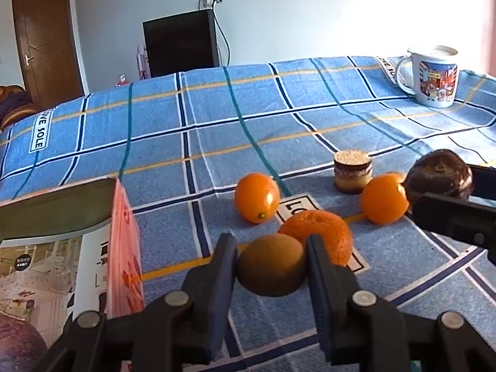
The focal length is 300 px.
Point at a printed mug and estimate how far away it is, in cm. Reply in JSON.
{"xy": [433, 75], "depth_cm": 41.6}
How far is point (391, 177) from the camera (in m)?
0.20
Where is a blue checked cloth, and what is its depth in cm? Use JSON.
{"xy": [180, 139], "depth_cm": 36.3}
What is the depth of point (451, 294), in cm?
14.4
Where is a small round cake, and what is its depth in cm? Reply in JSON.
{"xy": [352, 165], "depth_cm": 23.4}
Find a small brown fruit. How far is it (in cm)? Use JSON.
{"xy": [272, 266], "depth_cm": 10.3}
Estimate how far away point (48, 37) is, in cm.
291.1
